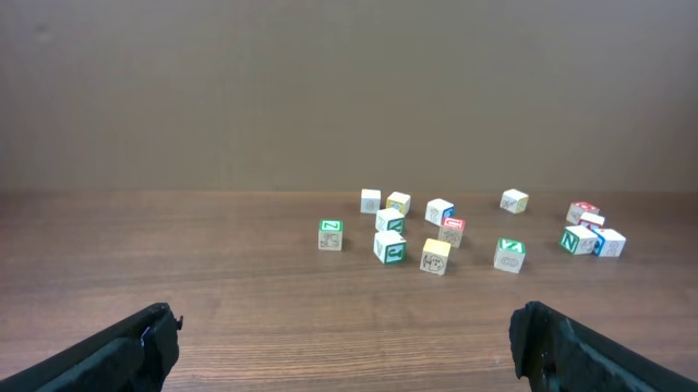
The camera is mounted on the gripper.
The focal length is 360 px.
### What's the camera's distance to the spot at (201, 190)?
61.9 cm

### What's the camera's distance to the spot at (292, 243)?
48.1 cm

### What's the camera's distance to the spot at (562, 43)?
57.6 cm

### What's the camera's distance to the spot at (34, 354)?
30.2 cm

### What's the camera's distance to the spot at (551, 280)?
43.4 cm

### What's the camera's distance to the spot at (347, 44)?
54.3 cm

